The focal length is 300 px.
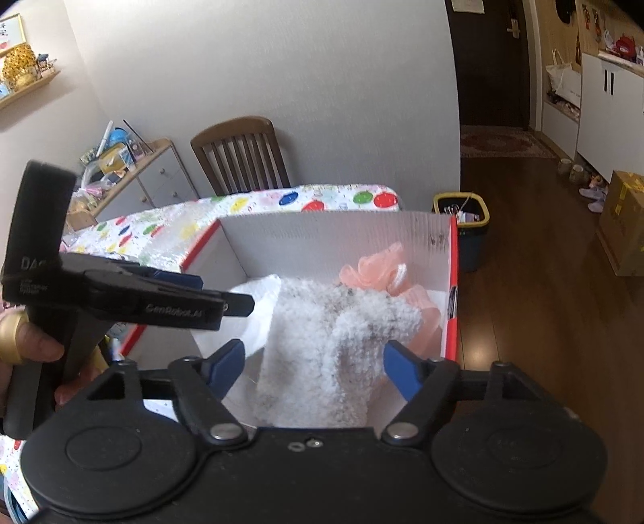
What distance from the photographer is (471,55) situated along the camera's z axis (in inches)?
70.05

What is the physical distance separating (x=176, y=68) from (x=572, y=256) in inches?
82.40

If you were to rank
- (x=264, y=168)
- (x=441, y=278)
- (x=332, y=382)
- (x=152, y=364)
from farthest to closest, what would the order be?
(x=264, y=168) > (x=441, y=278) > (x=152, y=364) > (x=332, y=382)

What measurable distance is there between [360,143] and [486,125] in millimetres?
1970

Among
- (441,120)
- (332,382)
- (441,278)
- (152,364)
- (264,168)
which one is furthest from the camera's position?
(264,168)

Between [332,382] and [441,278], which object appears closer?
[332,382]

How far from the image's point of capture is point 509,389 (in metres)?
0.077

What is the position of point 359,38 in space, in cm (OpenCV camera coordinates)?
(15.7, -84.9, 82.4)

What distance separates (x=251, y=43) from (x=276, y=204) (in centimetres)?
84.3

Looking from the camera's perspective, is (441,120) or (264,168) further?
(264,168)

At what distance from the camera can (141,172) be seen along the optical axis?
1071 mm

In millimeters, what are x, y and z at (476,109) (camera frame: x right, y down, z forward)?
(1453, -1492, 2128)

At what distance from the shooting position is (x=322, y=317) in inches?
9.21

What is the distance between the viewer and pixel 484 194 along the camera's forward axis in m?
1.608

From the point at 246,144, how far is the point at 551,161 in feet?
7.457

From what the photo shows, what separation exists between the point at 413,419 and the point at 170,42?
1.449 meters

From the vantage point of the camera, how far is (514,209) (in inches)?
57.34

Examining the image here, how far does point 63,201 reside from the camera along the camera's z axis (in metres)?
0.125

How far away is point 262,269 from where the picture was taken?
0.402 metres

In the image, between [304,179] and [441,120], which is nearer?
[441,120]

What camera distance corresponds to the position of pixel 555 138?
1.726 m

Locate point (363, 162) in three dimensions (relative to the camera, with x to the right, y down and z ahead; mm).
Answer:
(202, -477, 1206)

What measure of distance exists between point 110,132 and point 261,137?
0.806 meters
